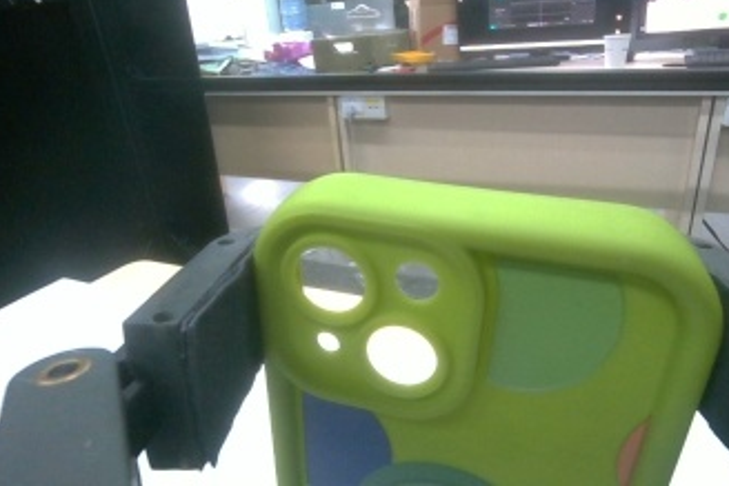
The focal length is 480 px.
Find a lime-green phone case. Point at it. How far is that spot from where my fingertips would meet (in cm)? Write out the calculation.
Where the fingertips would meet: at (449, 248), depth: about 11.2 cm
Lime-green phone case: at (492, 318), depth: about 8.0 cm
Ahead = object depth - fingertip depth = 8.0 - 11.2 = -3.2 cm
Right of the fingertips: about 0.5 cm
Down from the fingertips: about 1.0 cm
Straight-line distance = sqrt(ahead^2 + right^2 + down^2) = sqrt((-3.2)^2 + 0.5^2 + 1.0^2) = 3.4 cm
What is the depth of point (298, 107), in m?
1.781
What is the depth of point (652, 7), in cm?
159.5
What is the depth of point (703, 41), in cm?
158.4
